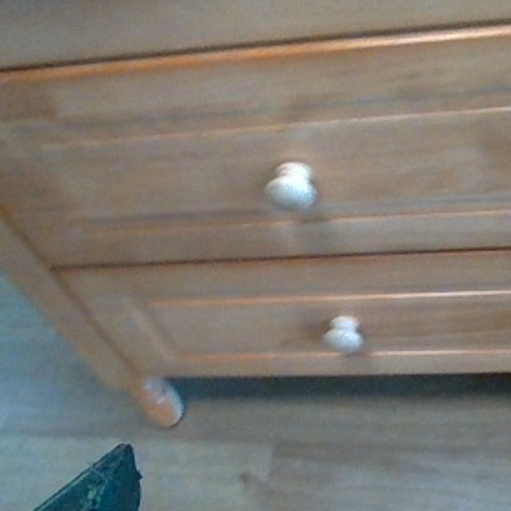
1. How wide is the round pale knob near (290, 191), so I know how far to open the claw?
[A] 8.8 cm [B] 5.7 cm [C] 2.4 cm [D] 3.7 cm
[C]
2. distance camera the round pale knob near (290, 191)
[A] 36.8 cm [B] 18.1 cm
[A]
